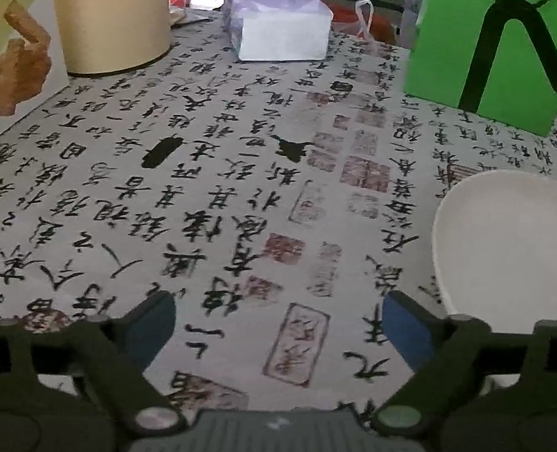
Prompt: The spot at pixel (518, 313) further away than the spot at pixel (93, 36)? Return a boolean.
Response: False

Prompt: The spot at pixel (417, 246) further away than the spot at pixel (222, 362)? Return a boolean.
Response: True

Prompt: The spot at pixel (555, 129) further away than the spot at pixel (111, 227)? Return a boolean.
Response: True

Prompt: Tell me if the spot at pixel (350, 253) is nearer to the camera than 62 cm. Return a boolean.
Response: True

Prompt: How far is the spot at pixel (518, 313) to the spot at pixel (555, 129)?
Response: Roughly 29.3 cm.

